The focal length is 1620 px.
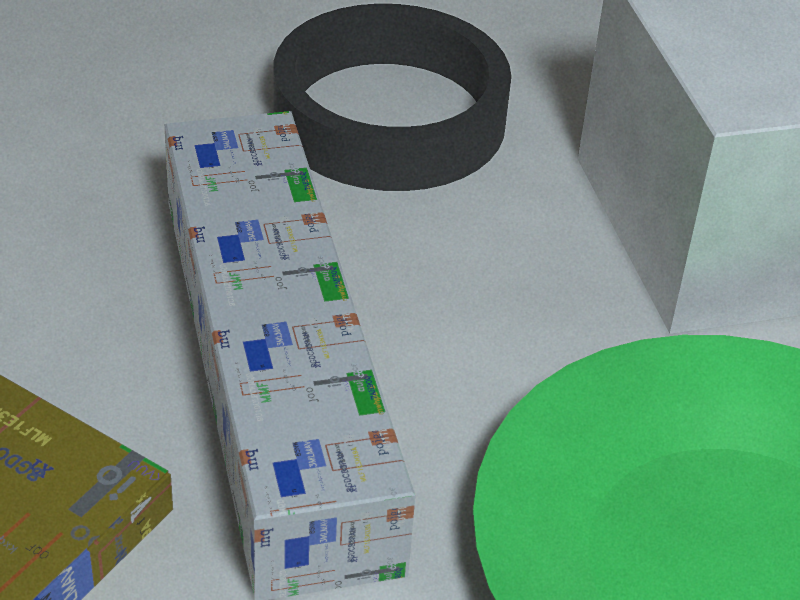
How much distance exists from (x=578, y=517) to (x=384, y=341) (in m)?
0.100

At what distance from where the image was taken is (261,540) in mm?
454

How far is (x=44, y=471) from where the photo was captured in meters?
0.482

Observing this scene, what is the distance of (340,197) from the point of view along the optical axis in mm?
612

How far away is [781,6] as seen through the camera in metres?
0.564

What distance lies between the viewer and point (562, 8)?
2.352 feet

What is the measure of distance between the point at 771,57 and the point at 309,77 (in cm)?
20.0

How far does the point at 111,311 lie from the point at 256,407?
104 mm

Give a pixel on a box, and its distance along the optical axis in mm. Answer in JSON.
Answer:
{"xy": [285, 362], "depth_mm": 491}

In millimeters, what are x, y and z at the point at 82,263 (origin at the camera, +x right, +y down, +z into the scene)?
(-113, -13, 577)

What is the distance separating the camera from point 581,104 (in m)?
0.664

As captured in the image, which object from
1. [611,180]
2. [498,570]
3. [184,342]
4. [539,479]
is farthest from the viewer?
[611,180]

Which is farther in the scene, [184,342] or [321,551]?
[184,342]

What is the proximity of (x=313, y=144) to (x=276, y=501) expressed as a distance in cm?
20.0

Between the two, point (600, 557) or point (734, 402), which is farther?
point (734, 402)

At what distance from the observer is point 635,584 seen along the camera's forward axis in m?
0.480

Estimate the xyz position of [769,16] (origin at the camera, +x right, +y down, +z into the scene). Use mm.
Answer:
(127, -98, 559)

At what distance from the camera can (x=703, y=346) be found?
0.534m
